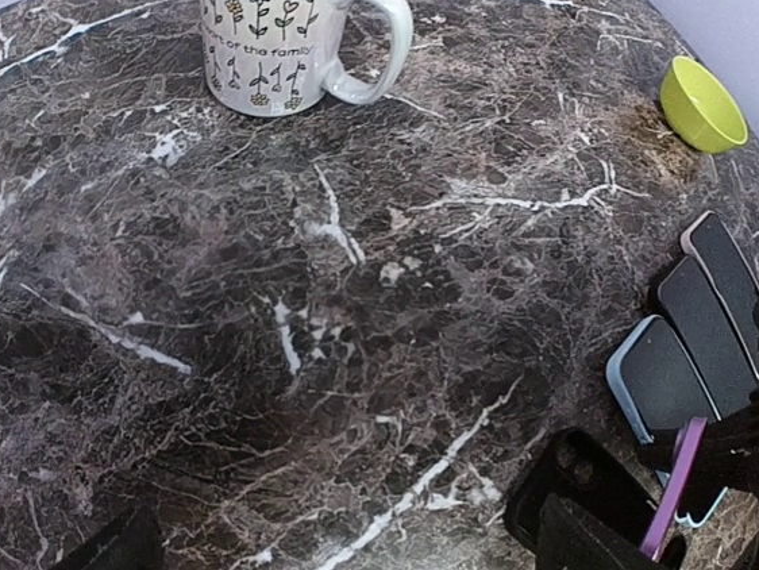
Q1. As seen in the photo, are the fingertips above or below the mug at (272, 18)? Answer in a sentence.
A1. The fingertips appear below the mug at (272, 18) in the photo.

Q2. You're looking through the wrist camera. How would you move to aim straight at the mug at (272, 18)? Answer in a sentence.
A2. The lateral and vertical move bringing the gripper in line with the mug at (272, 18) is 3.7cm to the left and 12.9cm up.

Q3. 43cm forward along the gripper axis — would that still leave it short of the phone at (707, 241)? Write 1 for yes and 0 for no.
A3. 0

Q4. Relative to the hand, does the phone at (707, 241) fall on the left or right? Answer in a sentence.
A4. The side of the gripper that the phone at (707, 241) is on is the right.

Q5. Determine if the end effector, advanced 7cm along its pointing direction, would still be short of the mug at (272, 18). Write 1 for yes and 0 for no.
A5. 1

